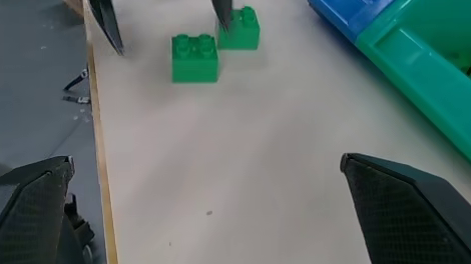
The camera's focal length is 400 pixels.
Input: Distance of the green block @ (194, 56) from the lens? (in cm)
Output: 27.1
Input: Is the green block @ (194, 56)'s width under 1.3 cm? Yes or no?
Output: no
